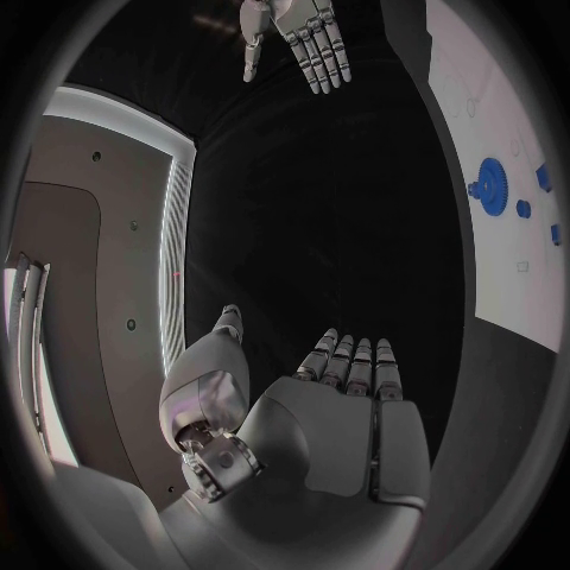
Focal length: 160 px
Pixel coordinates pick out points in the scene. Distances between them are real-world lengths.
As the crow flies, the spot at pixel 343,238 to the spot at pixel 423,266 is 0.315 meters.
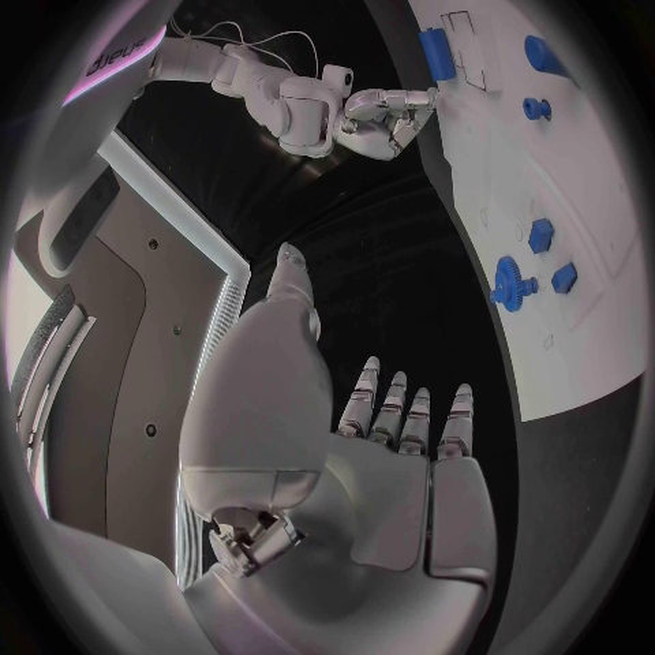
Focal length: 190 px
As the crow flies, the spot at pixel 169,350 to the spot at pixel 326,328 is 1.220 meters.
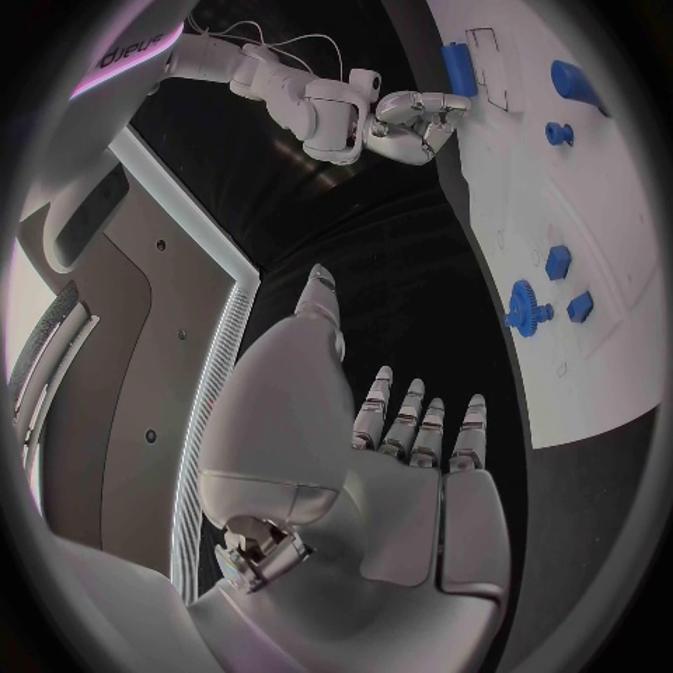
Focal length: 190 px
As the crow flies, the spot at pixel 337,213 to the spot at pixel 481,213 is 1.140 meters.
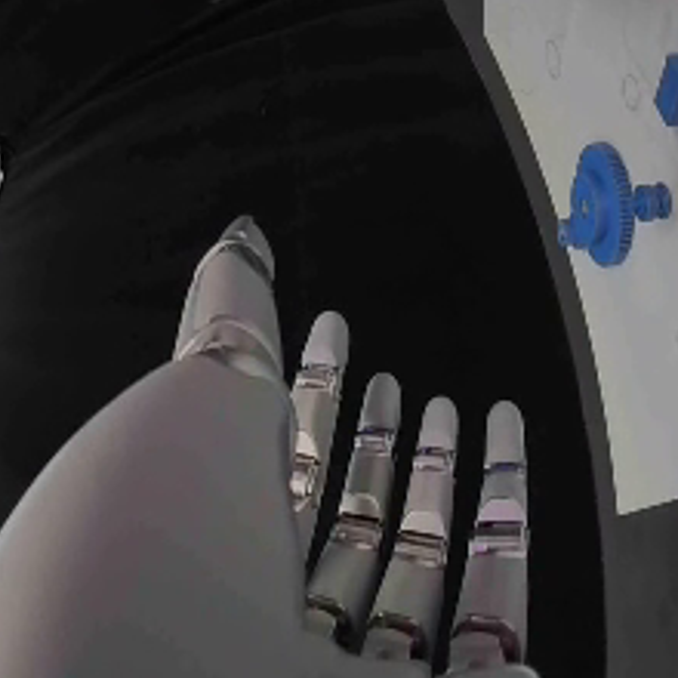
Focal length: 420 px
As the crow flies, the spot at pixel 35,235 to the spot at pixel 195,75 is 0.677 meters.
